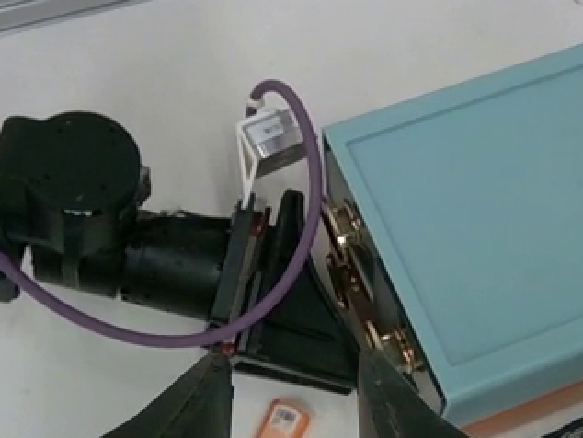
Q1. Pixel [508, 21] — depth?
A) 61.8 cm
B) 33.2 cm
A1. A)

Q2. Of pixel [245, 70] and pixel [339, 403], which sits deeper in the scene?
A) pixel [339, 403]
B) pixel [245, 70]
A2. B)

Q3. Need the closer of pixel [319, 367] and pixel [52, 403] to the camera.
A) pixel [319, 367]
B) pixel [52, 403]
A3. A)

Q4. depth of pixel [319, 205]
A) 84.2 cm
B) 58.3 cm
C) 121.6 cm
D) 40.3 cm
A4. D)

